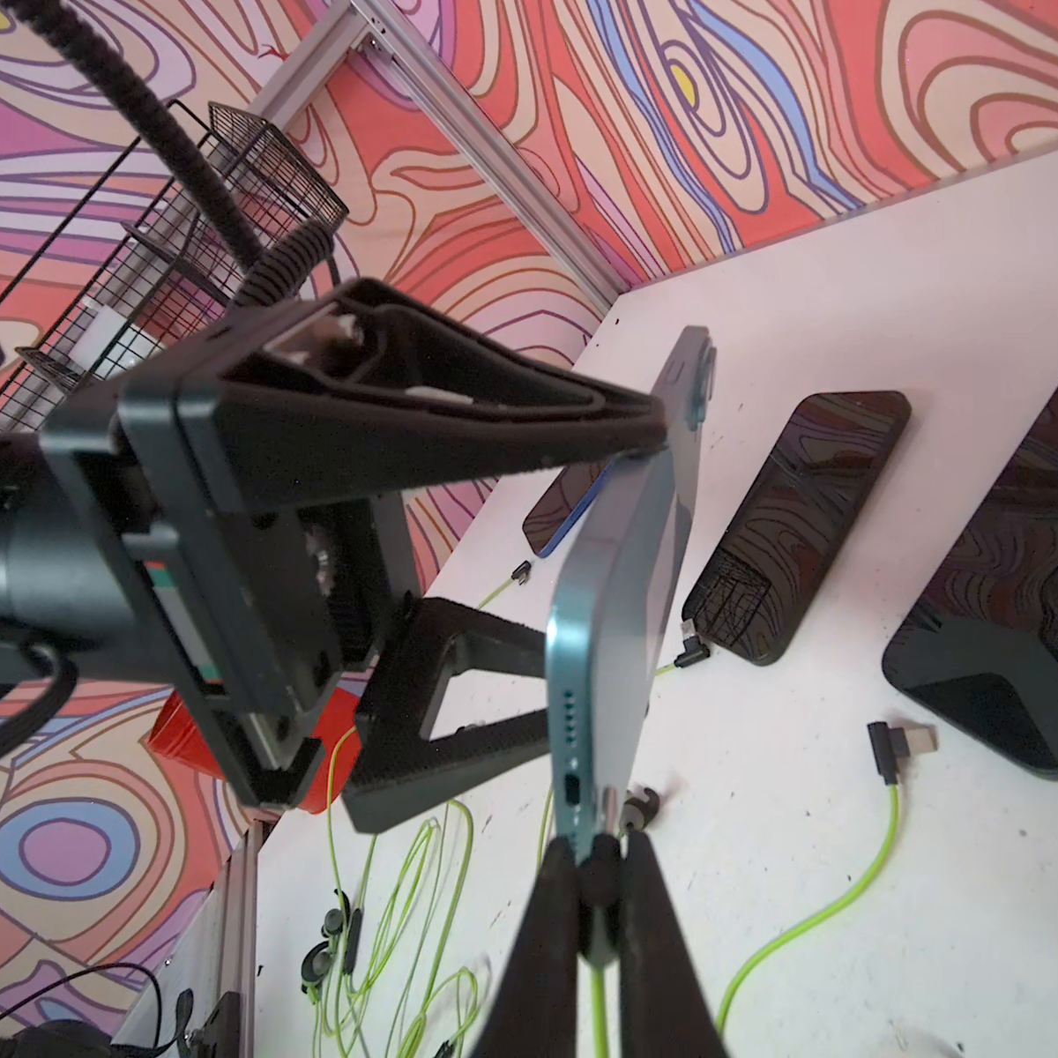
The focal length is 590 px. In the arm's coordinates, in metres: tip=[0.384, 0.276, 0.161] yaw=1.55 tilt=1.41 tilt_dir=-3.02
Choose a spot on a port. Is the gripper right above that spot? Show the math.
Port: at (569, 786)
Going straight down, the gripper lands at: (608, 866)
Error right in the picture: about 0.003 m
Error up in the picture: about 0.006 m
Picture right, in the arm's axes = (cos(yaw), sin(yaw)) = (cos(1.55), sin(1.55)) = (0.021, 1.000)
Picture up, in the arm's axes = (-sin(yaw), cos(yaw)) = (-1.000, 0.021)
Move = error right * picture right + error up * picture up = 0.003 * (0.021, 1.000) + 0.006 * (-1.000, 0.021) = (-0.006, 0.003) m
New position = tip + move = (0.384, 0.276) + (-0.006, 0.003) = (0.378, 0.279) m
Distance to move = sqrt((-0.006)^2 + 0.003^2) = 0.007 m
Lined up (within 0.02 m)? 0.007 < 0.02, so yes
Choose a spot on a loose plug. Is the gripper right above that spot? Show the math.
Loose plug: at (891, 746)
Going straight down, the gripper lands at: (608, 866)
Error right in the picture: about 0.016 m
Error up in the picture: about 0.080 m
Picture right, in the arm's axes = (cos(yaw), sin(yaw)) = (cos(1.55), sin(1.55)) = (0.021, 1.000)
Picture up, in the arm's axes = (-sin(yaw), cos(yaw)) = (-1.000, 0.021)
Move = error right * picture right + error up * picture up = 0.016 * (0.021, 1.000) + 0.080 * (-1.000, 0.021) = (-0.080, 0.018) m
New position = tip + move = (0.384, 0.276) + (-0.080, 0.018) = (0.304, 0.294) m
Distance to move = sqrt((-0.080)^2 + 0.018^2) = 0.082 m
Lined up (within 0.02 m)? 0.082 >= 0.02, so no
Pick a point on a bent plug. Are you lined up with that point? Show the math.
Bent plug: at (689, 651)
Going straight down, the gripper lands at: (608, 866)
Error right in the picture: about -0.063 m (measured in the arm's xy plane; from this camera angle, the point appears right of the landing spot)
Error up in the picture: about 0.166 m
Picture right, in the arm's axes = (cos(yaw), sin(yaw)) = (cos(1.55), sin(1.55)) = (0.021, 1.000)
Picture up, in the arm's axes = (-sin(yaw), cos(yaw)) = (-1.000, 0.021)
Move = error right * picture right + error up * picture up = -0.063 * (0.021, 1.000) + 0.166 * (-1.000, 0.021) = (-0.167, -0.060) m
New position = tip + move = (0.384, 0.276) + (-0.167, -0.060) = (0.217, 0.216) m
Distance to move = sqrt((-0.167)^2 + (-0.060)^2) = 0.177 m
Lined up (within 0.02 m)? 0.177 >= 0.02, so no
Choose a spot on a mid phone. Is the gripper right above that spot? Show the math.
Mid phone: at (805, 522)
Going straight down, the gripper lands at: (608, 866)
Error right in the picture: about 0.017 m
Error up in the picture: about 0.197 m
Picture right, in the arm's axes = (cos(yaw), sin(yaw)) = (cos(1.55), sin(1.55)) = (0.021, 1.000)
Picture up, in the arm's axes = (-sin(yaw), cos(yaw)) = (-1.000, 0.021)
Move = error right * picture right + error up * picture up = 0.017 * (0.021, 1.000) + 0.197 * (-1.000, 0.021) = (-0.197, 0.021) m
New position = tip + move = (0.384, 0.276) + (-0.197, 0.021) = (0.187, 0.297) m
Distance to move = sqrt((-0.197)^2 + 0.021^2) = 0.198 m
Lined up (within 0.02 m)? 0.198 >= 0.02, so no
